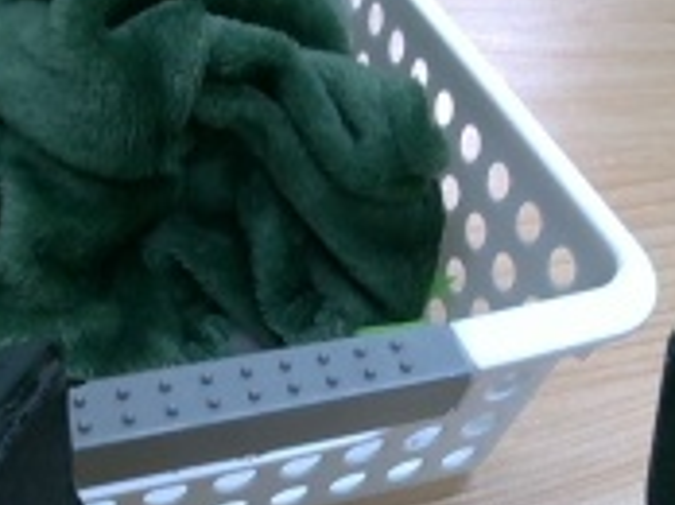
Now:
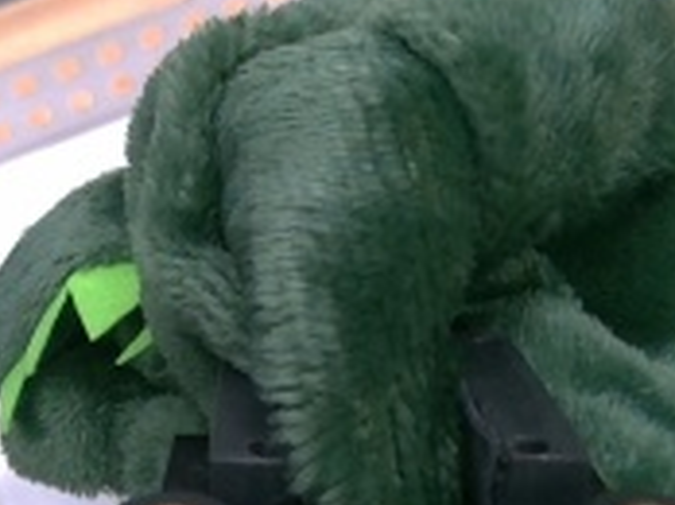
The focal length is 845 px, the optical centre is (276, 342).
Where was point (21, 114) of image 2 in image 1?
out of view
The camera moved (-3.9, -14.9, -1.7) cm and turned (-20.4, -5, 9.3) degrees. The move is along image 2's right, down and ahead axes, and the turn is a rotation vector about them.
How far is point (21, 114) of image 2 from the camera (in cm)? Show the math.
Same point in image 1: out of view, so can't triangulate
Depth ≈ 26.4 cm
